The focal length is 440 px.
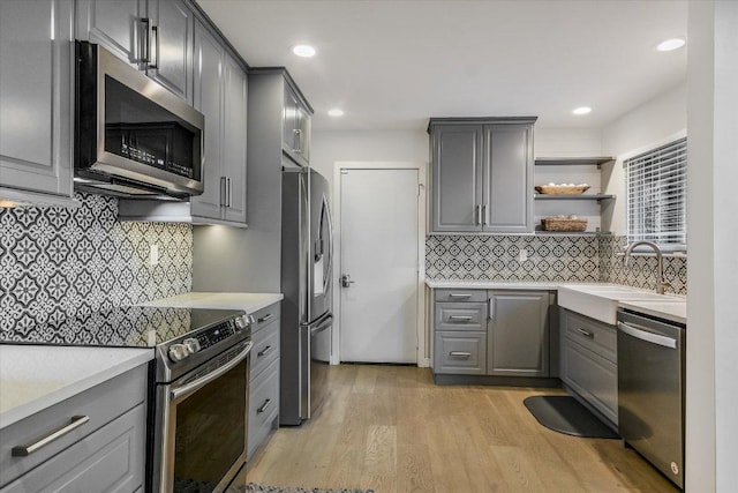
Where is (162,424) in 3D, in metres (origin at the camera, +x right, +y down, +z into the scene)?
(-0.69, 0.59, 1.47)

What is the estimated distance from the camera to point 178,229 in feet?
9.30

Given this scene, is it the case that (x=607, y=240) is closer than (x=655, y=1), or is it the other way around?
(x=655, y=1)

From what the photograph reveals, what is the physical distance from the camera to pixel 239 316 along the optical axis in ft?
7.04

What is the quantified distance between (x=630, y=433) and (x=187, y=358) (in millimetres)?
2504

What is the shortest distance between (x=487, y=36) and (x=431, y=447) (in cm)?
246

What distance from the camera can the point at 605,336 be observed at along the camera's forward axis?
2.95 metres

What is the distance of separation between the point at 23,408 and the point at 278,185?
7.10 ft

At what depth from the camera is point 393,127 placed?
14.6 ft

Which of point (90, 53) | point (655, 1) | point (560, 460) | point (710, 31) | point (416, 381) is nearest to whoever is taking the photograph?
point (90, 53)

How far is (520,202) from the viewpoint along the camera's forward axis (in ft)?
13.5

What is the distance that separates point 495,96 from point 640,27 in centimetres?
124

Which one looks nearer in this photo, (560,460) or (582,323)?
(560,460)

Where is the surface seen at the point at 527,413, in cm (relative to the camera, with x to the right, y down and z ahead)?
(117, 123, 324)

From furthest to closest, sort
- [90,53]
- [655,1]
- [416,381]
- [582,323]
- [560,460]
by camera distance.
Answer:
[416,381] > [582,323] > [560,460] > [655,1] > [90,53]

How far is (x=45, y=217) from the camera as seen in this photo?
1774 millimetres

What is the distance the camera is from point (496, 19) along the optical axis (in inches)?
92.4

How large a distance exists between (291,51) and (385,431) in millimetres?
2521

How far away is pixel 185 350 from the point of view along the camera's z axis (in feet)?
5.23

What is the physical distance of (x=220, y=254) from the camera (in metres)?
3.00

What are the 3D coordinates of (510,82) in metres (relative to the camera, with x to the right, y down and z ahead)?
(1.04, -1.21, 3.25)

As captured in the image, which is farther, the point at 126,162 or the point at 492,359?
the point at 492,359

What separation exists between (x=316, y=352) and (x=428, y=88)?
2141 mm
